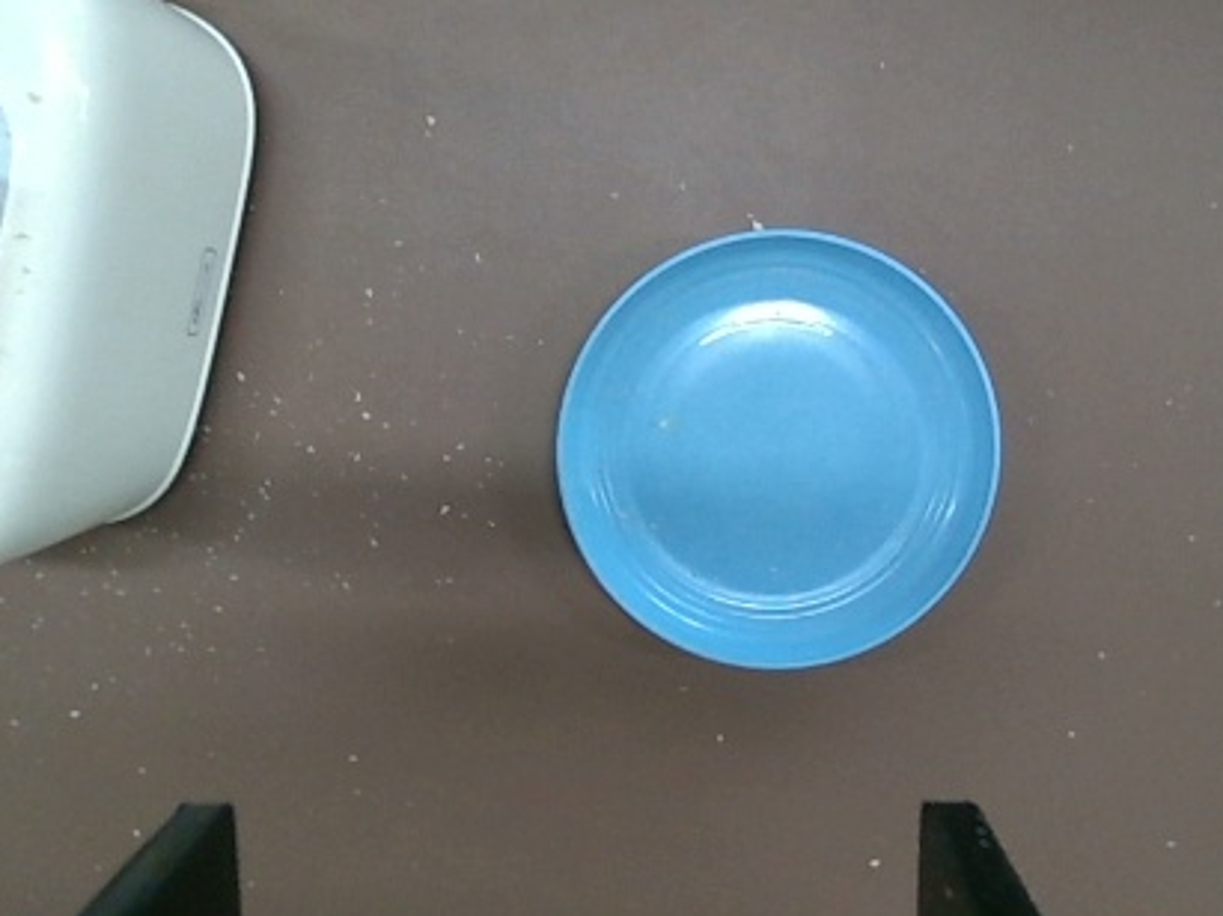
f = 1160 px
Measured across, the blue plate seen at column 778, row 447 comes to 19.9 centimeters.
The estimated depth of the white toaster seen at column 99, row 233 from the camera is 37.9 centimeters.
